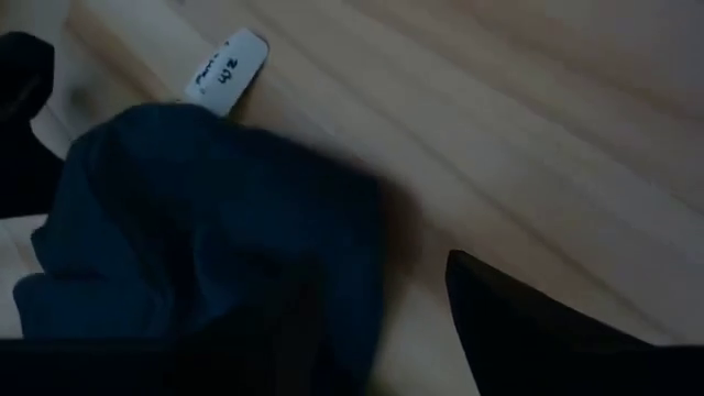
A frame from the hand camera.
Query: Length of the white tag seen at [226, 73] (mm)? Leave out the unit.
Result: 49
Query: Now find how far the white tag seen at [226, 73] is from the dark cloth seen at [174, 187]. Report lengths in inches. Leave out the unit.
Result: 2.7
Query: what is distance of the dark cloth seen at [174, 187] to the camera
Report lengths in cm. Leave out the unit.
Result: 19.8
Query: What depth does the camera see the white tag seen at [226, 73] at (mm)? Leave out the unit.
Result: 196
